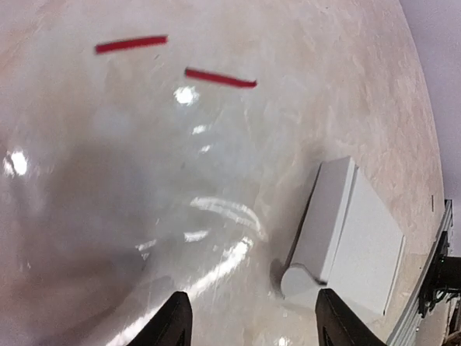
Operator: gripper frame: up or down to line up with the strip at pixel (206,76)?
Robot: Shift up.
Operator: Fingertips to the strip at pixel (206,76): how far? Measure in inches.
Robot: Around 4.2 in, I'd say.
